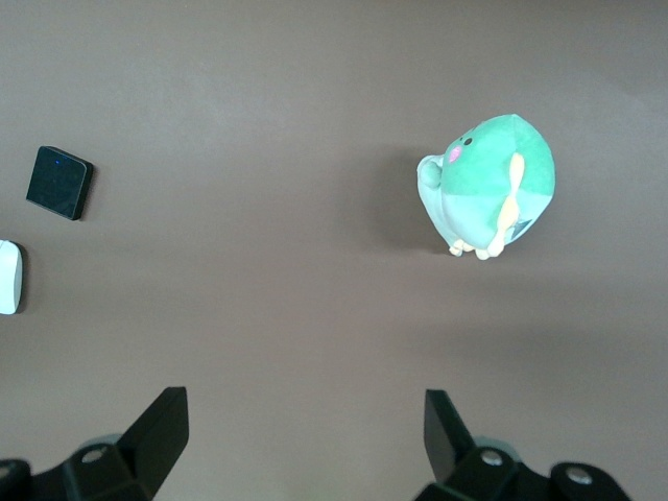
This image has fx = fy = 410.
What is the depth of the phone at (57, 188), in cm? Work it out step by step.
Physical size ≈ 8.6 cm
Opposite edges: (51, 211), (68, 153)
Size in pixels = sqrt((68 - 51)^2 + (211 - 153)^2) = 60 px
Depth = focal length * physical size / size in pixels = 410 * 8.6 / 60 = 58.8 cm
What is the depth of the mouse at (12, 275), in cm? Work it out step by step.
Physical size ≈ 10.8 cm
Opposite edges: (12, 241), (12, 314)
Size in pixels = 314 - 241 = 73 px
Depth = focal length * physical size / size in pixels = 410 * 10.8 / 73 = 60.7 cm
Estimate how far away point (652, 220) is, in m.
0.520
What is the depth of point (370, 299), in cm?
56.3
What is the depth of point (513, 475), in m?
0.099
